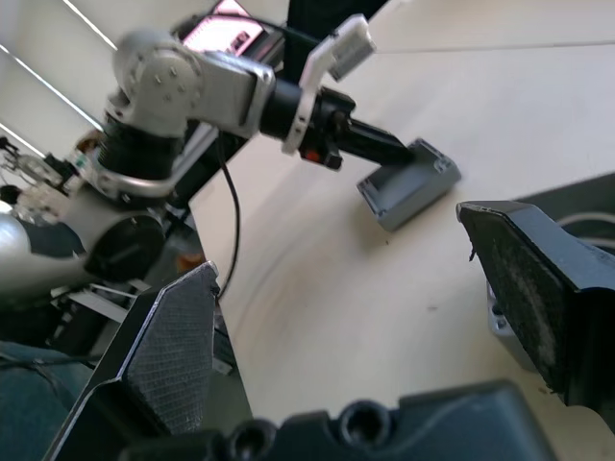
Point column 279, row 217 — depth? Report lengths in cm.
Maybe 45.6 centimetres.
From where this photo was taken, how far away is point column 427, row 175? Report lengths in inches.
11.5 inches from the camera.
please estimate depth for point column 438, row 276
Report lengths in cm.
I'd estimate 25.0 centimetres.
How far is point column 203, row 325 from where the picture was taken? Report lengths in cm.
About 9.5 centimetres.
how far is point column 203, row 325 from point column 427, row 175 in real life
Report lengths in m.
0.240 metres
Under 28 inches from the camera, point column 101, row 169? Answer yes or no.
yes
